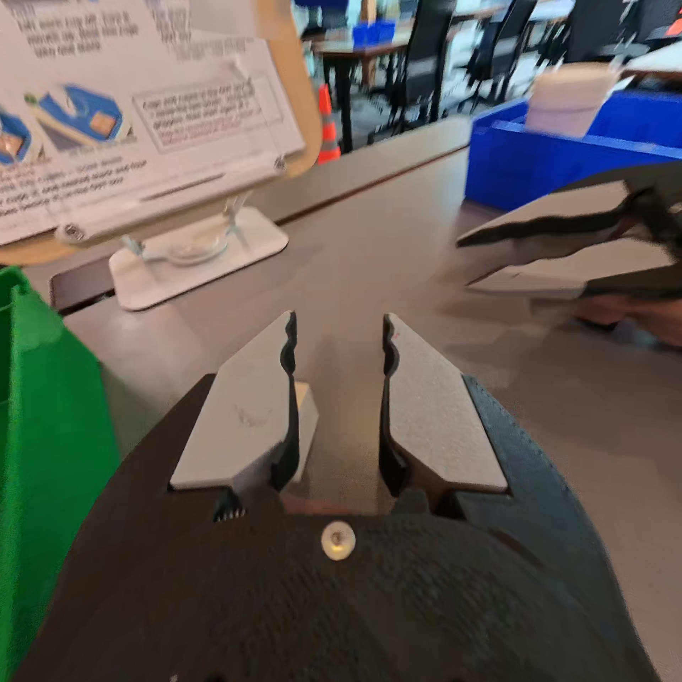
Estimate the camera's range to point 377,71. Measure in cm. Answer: About 475.9 centimetres.
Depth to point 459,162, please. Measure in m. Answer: Around 0.549 metres.
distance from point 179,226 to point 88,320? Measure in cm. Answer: My estimate is 21.4 centimetres.
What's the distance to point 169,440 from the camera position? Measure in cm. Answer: The camera is 7.1 centimetres from point 169,440.
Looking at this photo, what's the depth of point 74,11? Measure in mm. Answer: About 206 millimetres.
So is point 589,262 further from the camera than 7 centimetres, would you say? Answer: Yep
